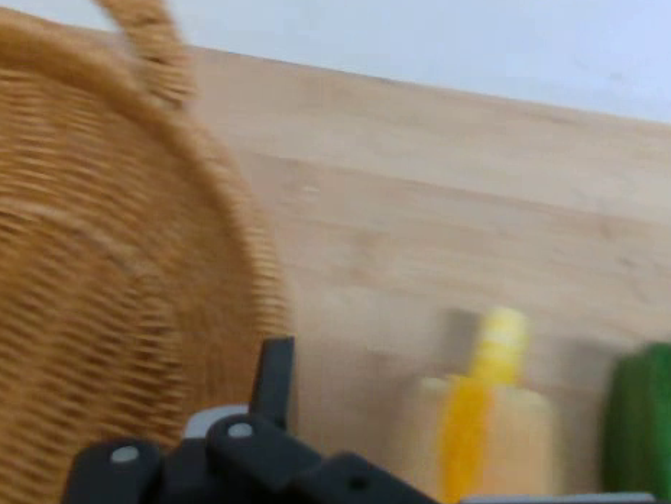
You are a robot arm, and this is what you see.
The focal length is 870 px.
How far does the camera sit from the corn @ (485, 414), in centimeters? Approximately 27.0cm.
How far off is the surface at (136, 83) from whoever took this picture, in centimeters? Its depth is about 28.5cm.
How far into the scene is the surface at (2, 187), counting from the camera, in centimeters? 34.4cm.
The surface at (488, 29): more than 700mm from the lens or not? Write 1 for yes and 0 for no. 0
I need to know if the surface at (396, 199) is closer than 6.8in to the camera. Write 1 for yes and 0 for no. 0
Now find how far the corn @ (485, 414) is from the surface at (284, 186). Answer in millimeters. About 135mm.
